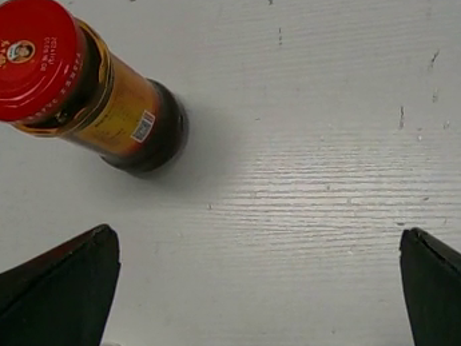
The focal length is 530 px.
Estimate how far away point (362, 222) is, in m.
0.330
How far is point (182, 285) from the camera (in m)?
0.351
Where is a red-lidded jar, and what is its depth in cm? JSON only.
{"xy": [42, 72], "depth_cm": 24.7}
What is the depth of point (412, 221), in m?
0.322
